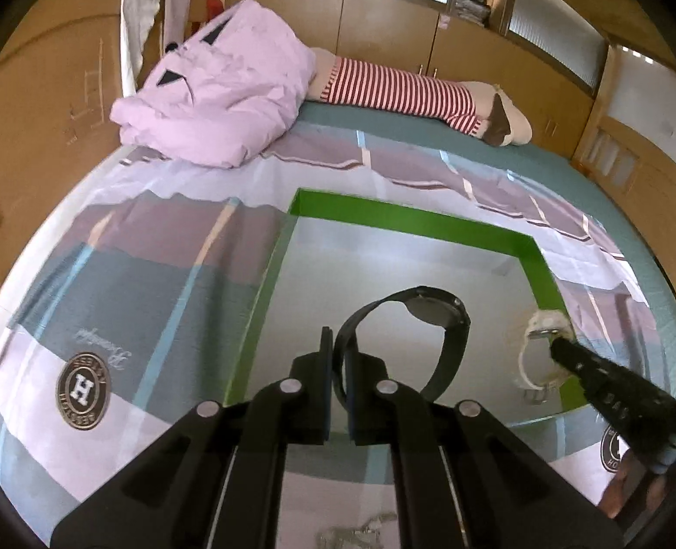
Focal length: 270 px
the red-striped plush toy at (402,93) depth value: 69.0 cm
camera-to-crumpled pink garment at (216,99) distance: 37.7 cm
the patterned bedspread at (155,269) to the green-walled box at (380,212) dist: 24.6 cm
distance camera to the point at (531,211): 43.7 cm
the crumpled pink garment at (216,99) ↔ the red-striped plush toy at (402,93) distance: 59.2 cm
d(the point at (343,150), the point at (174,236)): 33.7 cm
